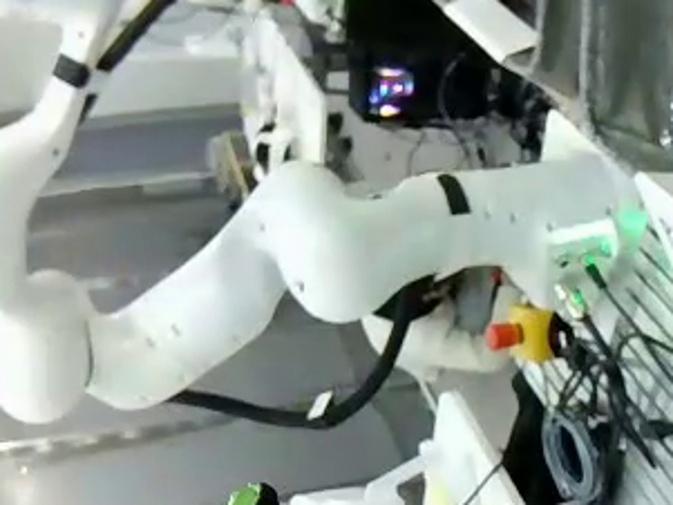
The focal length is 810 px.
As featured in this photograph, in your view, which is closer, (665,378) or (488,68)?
(665,378)

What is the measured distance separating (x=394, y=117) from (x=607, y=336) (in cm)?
178.3

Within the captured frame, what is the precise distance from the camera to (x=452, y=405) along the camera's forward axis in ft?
3.968

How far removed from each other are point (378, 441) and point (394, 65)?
71.03 inches

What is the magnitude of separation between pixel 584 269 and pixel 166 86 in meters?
4.915

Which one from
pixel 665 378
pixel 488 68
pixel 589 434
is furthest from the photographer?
pixel 488 68

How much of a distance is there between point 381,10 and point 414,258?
1264mm

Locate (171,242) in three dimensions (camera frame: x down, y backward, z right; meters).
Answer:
(-0.066, -4.808, -0.988)

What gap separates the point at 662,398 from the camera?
33.39 inches

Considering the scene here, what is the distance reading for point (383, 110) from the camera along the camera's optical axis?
8.599 ft

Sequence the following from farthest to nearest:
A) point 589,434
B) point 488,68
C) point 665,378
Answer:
point 488,68 > point 589,434 > point 665,378

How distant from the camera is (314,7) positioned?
75.29 inches

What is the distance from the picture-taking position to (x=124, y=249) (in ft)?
15.445

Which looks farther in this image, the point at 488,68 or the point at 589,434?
the point at 488,68

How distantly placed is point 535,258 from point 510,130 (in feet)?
5.838

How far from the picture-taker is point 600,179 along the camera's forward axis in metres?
0.909

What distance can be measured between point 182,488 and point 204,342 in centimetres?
268.0

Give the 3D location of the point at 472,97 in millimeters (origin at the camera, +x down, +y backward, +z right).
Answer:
(-495, -2531, 422)

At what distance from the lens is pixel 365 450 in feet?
11.691

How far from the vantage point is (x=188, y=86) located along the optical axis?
5.472 meters

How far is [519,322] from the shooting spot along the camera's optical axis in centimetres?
105.9

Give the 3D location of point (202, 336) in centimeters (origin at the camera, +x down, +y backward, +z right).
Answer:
(8.7, -86.2, -14.4)
